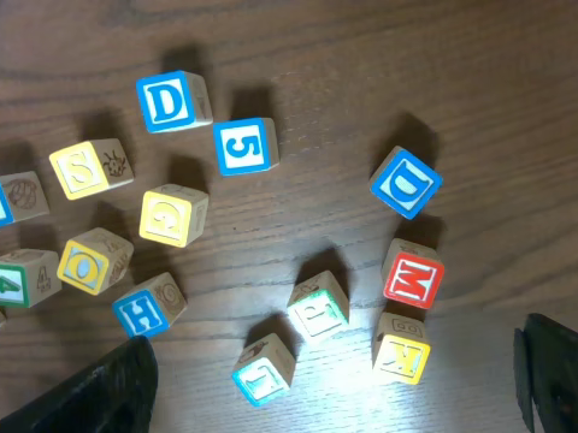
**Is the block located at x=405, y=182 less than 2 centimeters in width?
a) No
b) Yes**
a

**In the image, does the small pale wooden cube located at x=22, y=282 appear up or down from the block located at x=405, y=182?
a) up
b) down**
b

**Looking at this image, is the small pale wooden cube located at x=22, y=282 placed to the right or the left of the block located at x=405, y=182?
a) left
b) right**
a

